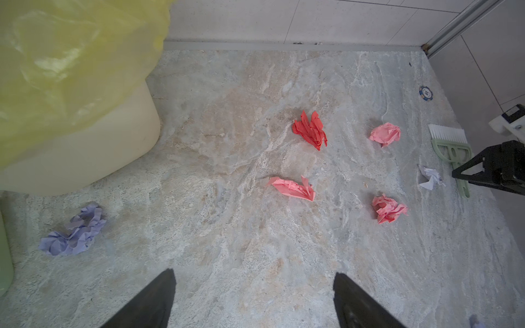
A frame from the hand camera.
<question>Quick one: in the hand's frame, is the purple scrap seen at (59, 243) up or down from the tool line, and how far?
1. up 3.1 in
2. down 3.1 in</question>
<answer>2</answer>
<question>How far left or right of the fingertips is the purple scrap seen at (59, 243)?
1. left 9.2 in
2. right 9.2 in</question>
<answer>1</answer>
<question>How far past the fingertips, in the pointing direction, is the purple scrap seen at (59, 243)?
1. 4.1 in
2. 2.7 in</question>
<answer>1</answer>
